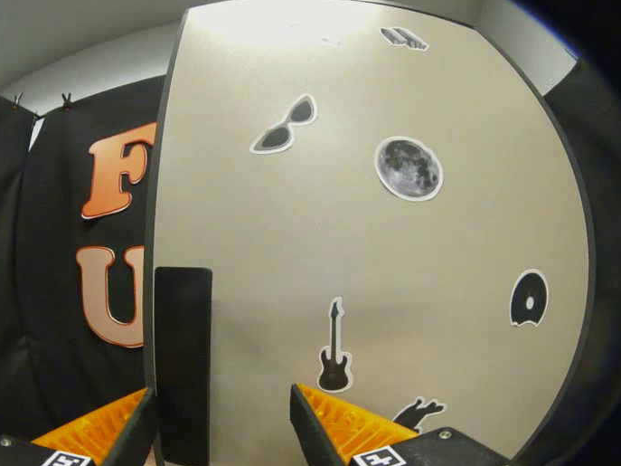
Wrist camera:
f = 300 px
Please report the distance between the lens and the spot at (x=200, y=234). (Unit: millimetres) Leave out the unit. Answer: 132
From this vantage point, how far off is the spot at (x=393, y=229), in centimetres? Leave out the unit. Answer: 13.7
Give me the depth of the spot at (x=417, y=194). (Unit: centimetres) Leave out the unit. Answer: 14.0
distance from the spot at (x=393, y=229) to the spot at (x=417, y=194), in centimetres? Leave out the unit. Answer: 2.5
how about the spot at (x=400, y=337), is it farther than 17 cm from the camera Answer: nope
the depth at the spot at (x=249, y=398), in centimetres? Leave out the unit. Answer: 12.2
